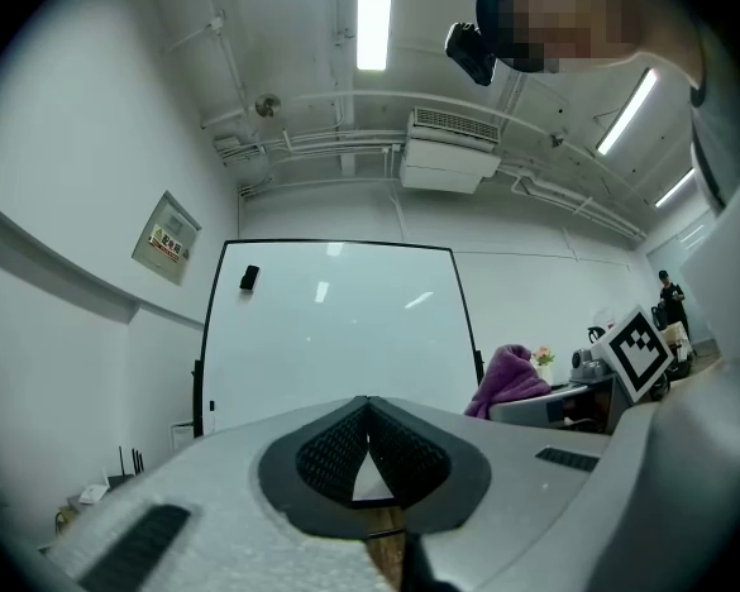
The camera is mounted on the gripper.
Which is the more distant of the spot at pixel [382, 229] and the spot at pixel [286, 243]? The spot at pixel [382, 229].
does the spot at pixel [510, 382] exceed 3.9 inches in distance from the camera Yes.
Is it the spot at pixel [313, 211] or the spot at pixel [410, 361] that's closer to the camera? The spot at pixel [410, 361].
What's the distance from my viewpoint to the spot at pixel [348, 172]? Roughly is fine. Around 80 inches.
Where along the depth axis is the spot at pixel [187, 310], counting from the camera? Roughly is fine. Around 45 inches.
